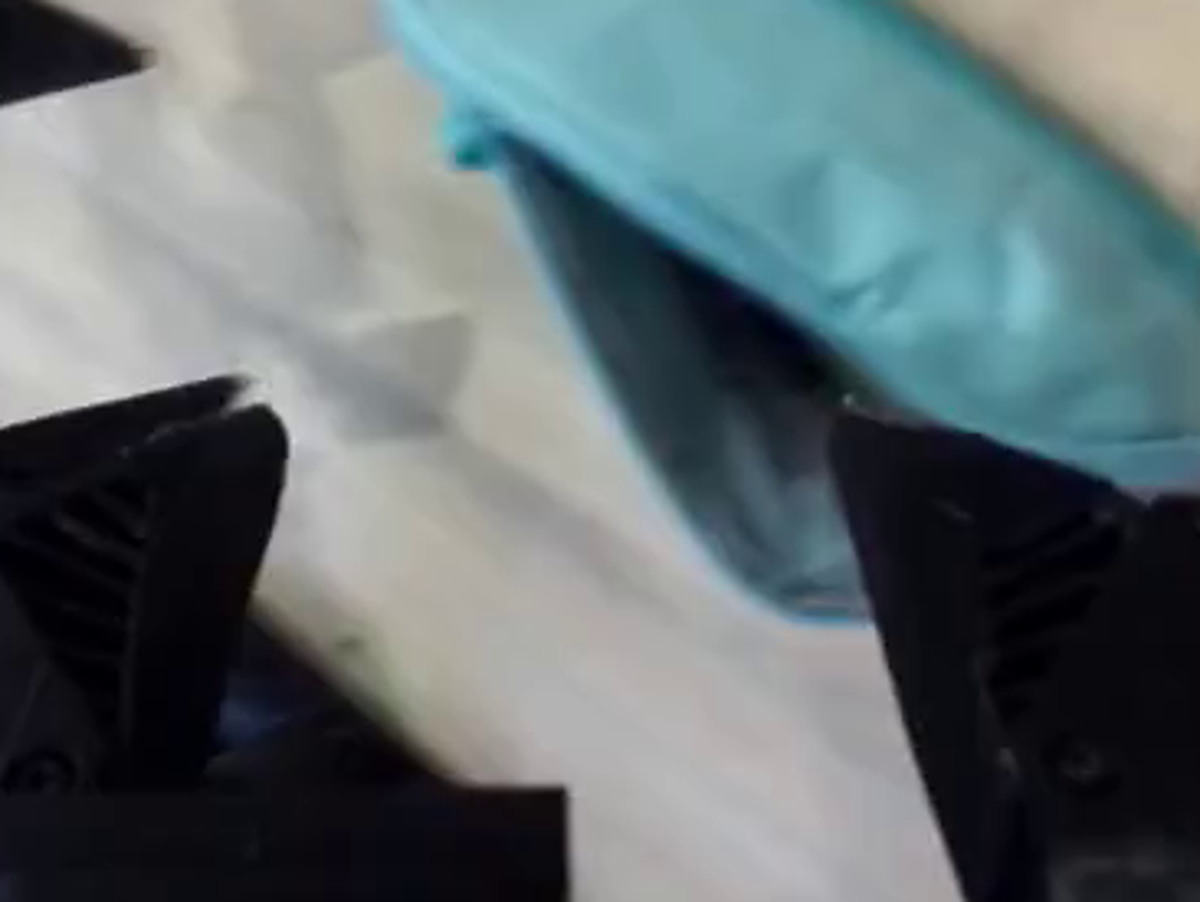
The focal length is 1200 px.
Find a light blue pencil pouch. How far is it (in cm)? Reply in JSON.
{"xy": [831, 234], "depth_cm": 25.2}
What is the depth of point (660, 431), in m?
0.291
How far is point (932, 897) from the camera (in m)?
0.366
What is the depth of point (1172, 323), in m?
0.238
